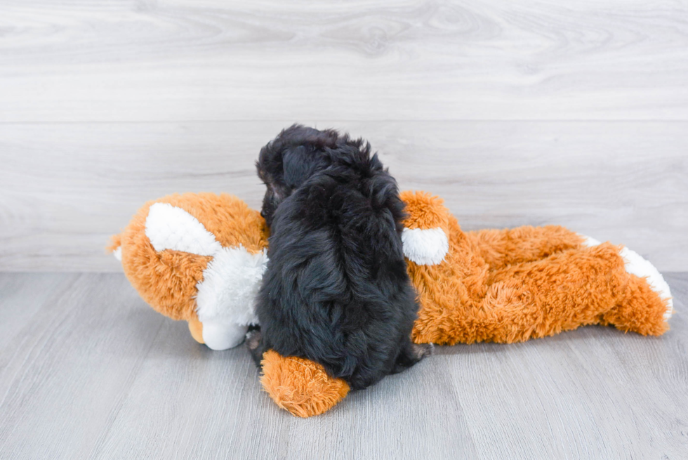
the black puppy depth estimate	57.5 centimetres
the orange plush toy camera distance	68.5 centimetres
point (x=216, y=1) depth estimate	74.2 centimetres
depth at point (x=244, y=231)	67.0 centimetres
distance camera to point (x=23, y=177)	82.5 centimetres
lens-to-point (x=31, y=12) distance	75.5 centimetres
